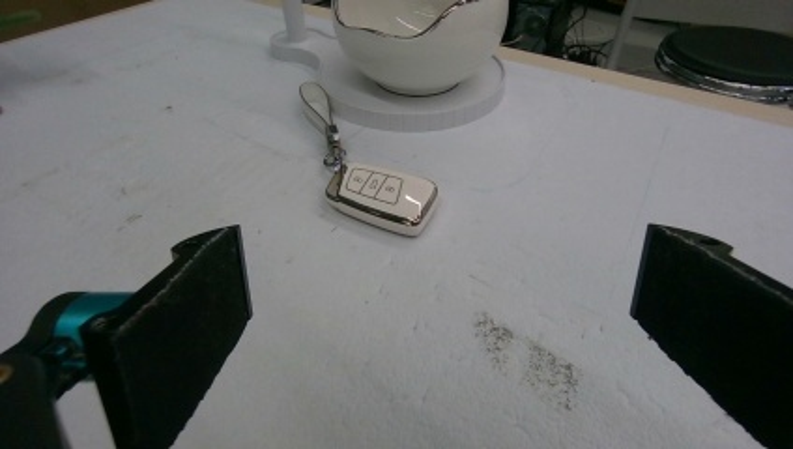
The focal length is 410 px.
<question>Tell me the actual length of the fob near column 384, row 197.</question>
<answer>Measured end to end, the fob near column 384, row 197 is approximately 2.6 in.</answer>
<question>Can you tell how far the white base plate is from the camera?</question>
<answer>The depth of the white base plate is 12.4 in.</answer>
